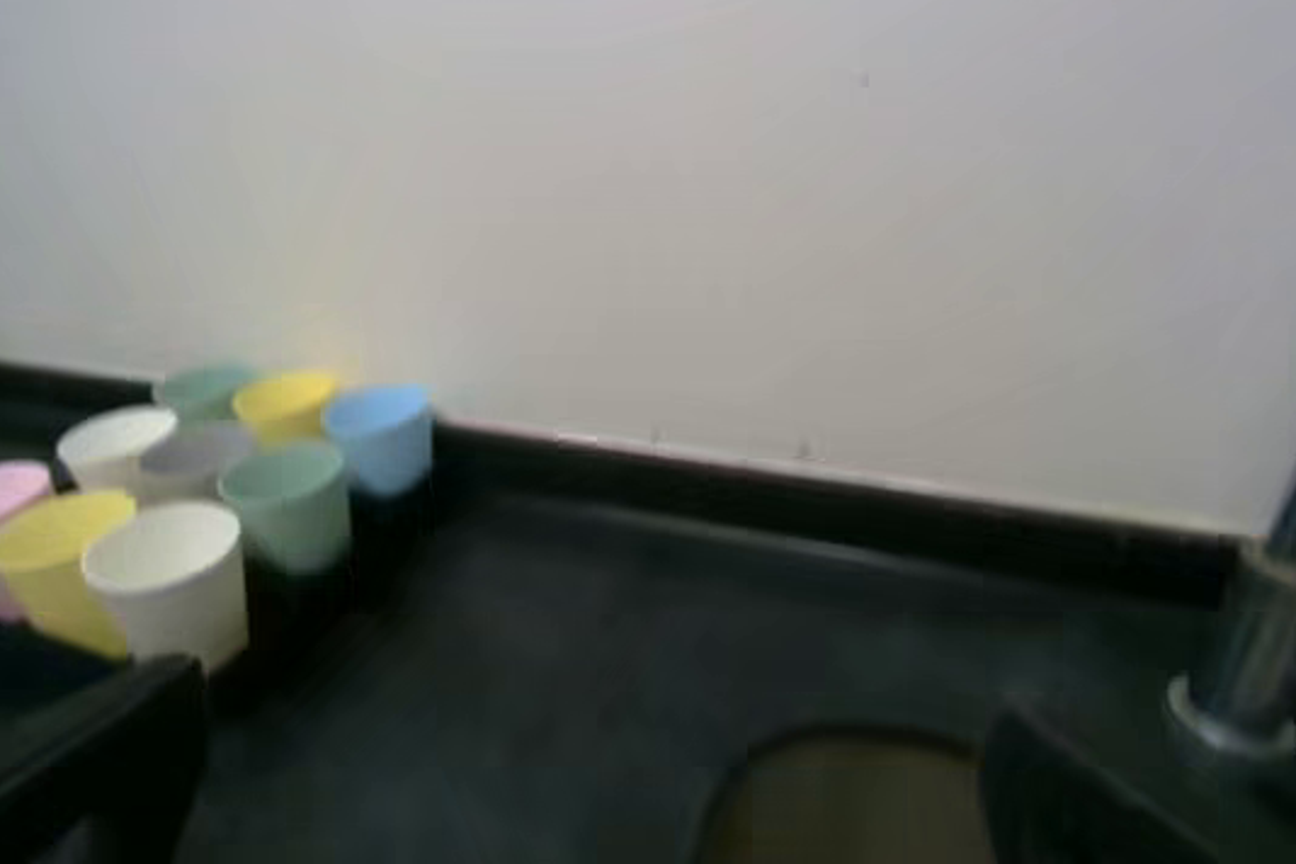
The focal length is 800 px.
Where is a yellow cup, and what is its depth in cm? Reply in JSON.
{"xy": [32, 549], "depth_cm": 45.6}
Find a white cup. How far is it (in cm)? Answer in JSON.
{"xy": [163, 564], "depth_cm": 43.8}
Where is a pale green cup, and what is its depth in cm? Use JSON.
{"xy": [282, 525], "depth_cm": 46.3}
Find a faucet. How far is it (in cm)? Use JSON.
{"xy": [1231, 702], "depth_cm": 36.6}
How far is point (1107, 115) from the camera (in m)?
0.379
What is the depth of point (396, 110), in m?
0.525
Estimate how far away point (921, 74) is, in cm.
40.2
